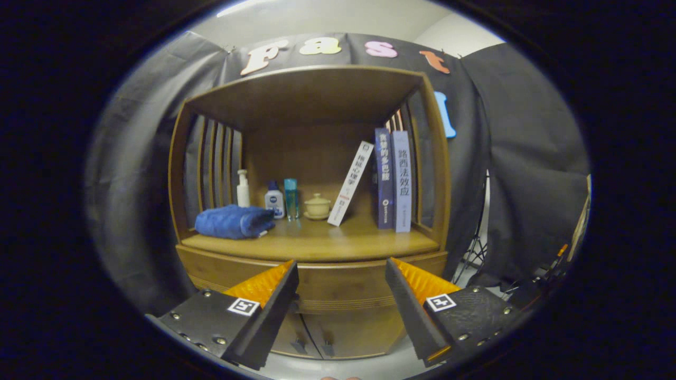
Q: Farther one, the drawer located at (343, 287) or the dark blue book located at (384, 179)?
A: dark blue book
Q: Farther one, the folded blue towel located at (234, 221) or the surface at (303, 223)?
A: surface at (303, 223)
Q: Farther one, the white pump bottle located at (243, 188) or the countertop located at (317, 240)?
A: white pump bottle
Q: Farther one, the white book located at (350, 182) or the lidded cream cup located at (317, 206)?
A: lidded cream cup
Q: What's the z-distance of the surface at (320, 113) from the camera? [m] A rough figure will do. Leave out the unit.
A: 0.47
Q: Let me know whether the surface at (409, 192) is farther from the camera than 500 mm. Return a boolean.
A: false
